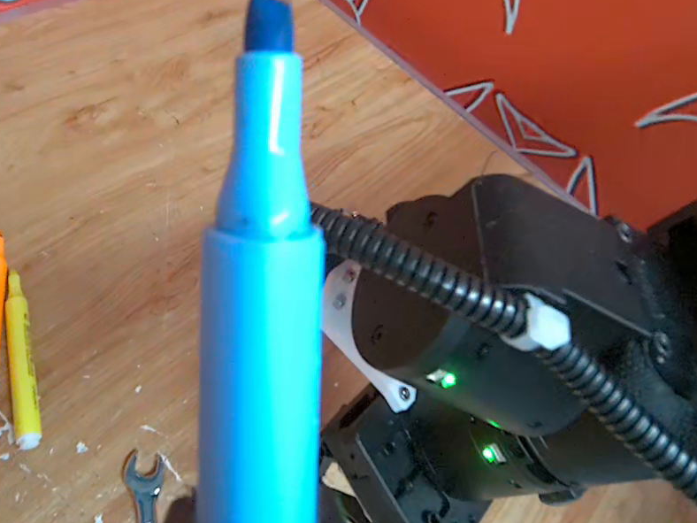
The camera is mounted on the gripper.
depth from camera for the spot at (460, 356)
approx. 7.1 inches
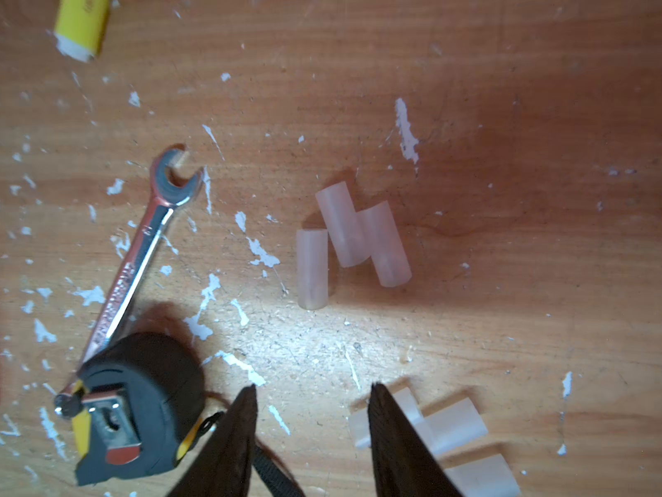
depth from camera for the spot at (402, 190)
approx. 5.4 inches
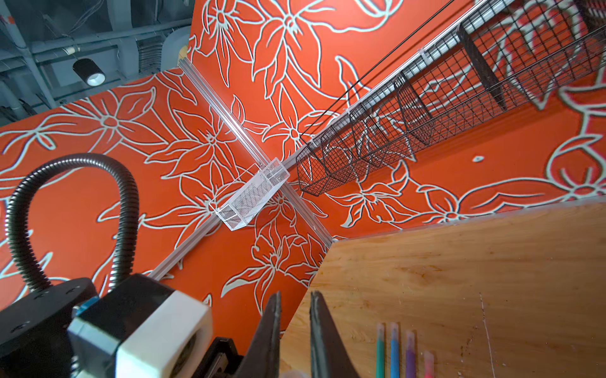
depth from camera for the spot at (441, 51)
approx. 15.3 inches
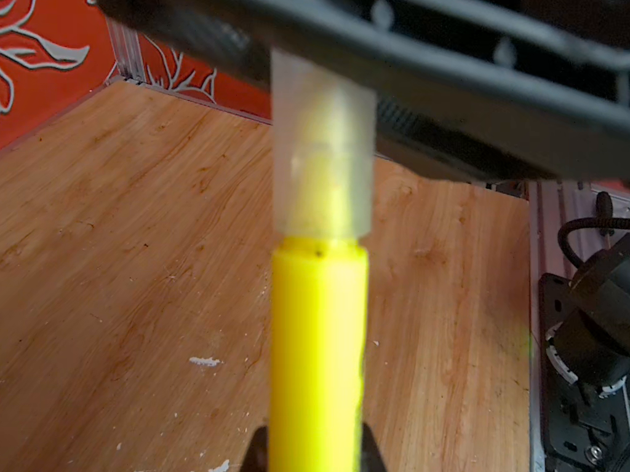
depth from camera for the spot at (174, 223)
approx. 19.9 inches
